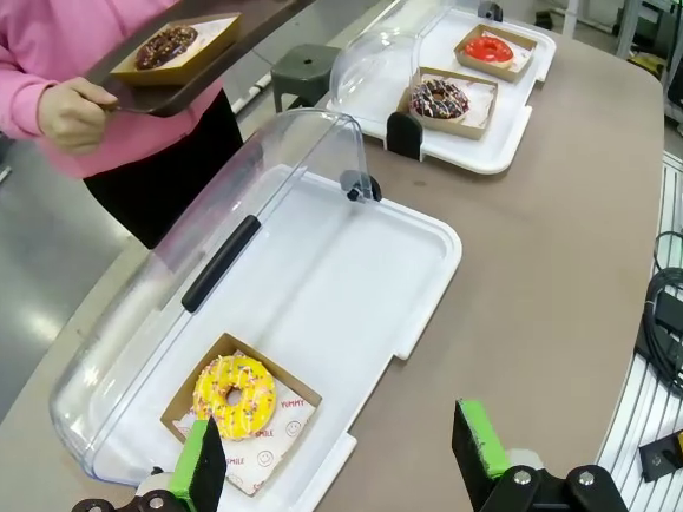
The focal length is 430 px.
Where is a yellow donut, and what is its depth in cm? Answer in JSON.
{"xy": [243, 419], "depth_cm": 43.2}
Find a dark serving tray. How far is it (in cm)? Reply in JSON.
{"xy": [164, 105], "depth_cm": 44.3}
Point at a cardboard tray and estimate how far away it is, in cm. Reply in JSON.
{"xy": [481, 28], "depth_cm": 71.5}
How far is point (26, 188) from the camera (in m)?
2.230
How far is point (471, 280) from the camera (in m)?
0.505
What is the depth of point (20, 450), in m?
1.339
